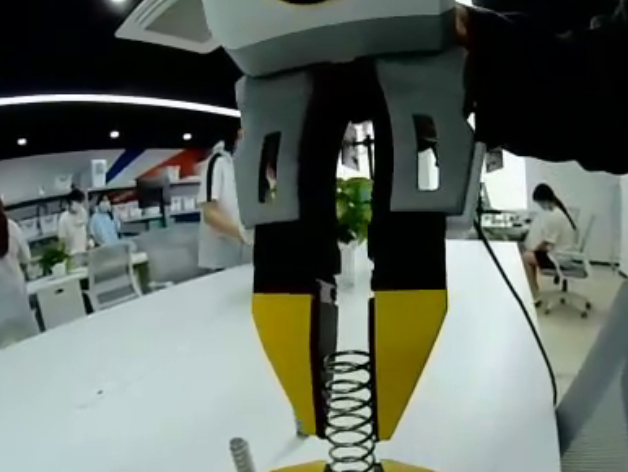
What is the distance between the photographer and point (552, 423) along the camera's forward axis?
24.5 centimetres

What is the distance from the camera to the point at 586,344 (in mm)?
1869

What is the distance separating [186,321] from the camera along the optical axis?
2.484 ft

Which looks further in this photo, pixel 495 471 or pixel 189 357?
pixel 189 357

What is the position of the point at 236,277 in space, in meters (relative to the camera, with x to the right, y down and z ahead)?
(-0.294, 0.149, 1.277)

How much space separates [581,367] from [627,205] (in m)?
4.819

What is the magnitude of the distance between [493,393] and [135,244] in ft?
11.025

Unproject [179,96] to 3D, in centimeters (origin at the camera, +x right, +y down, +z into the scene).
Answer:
(-184.3, -194.8, 419.3)

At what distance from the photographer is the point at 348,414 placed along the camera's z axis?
0.307ft

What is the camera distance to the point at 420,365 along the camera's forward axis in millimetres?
85

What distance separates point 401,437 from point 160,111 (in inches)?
233.58

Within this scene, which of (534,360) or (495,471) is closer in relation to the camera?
(495,471)

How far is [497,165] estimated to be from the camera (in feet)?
8.958

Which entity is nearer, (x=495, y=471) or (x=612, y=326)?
(x=495, y=471)

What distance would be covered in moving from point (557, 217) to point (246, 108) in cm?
394.2

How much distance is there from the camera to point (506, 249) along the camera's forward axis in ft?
4.643

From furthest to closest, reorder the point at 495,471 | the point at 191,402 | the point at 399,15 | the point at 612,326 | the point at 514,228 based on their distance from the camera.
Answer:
the point at 514,228, the point at 191,402, the point at 612,326, the point at 495,471, the point at 399,15

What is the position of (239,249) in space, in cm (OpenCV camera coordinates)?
(-35.4, 5.8, 162.4)

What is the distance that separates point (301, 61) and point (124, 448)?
0.391 m

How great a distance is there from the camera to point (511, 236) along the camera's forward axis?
9.743 feet

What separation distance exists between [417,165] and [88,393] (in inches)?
21.93

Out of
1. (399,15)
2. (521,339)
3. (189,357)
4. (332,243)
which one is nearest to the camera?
(399,15)

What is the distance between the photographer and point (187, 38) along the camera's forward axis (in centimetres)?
232.4
